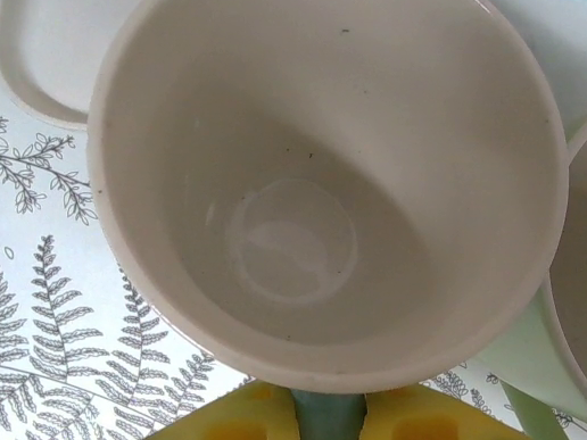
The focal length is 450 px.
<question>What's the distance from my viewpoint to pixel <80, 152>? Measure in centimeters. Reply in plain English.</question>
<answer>It's about 18.3 cm away.</answer>
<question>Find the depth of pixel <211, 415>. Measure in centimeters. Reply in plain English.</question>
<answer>That's 7.3 cm.</answer>
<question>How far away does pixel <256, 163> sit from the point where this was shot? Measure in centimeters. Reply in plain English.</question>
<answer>12.4 cm, roughly.</answer>
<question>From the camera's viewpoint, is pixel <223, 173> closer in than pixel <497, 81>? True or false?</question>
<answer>false</answer>
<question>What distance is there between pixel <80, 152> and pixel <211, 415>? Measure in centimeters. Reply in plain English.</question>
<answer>approx 14.4 cm</answer>
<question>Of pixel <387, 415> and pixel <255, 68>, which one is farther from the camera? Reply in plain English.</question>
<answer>Pixel <255, 68> sits farther back.</answer>
